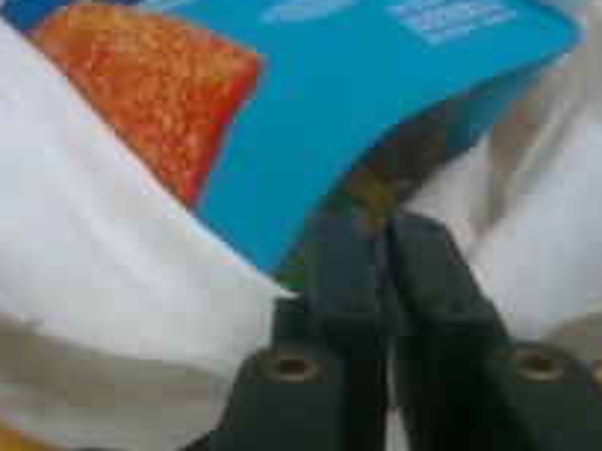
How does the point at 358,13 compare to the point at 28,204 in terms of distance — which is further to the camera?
the point at 358,13

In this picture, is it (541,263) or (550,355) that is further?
(541,263)

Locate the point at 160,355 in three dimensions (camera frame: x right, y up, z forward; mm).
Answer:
(-22, -21, 104)

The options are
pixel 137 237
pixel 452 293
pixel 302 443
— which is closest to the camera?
pixel 302 443

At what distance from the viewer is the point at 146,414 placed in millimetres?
107

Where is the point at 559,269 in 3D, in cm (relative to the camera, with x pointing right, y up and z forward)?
(6.1, -1.0, 14.9)

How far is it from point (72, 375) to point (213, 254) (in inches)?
1.54

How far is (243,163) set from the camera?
139 mm

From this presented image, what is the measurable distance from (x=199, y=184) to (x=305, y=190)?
25 millimetres

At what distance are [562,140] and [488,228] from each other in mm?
39

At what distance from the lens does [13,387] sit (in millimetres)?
104

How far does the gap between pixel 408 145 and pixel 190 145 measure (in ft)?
0.205

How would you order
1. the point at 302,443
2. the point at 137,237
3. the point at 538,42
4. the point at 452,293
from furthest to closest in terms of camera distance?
the point at 538,42
the point at 137,237
the point at 452,293
the point at 302,443

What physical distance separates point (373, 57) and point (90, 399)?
0.095 metres

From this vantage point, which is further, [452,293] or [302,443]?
[452,293]

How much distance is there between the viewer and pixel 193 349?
0.109 metres

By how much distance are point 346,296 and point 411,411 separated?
0.053 feet

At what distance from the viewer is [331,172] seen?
0.430ft

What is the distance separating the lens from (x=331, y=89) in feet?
0.468

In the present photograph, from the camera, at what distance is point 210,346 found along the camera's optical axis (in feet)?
0.363

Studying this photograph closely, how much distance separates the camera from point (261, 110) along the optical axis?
0.143m

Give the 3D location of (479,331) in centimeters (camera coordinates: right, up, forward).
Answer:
(2.1, -1.2, 7.4)

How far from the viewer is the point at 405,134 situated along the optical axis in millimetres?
175
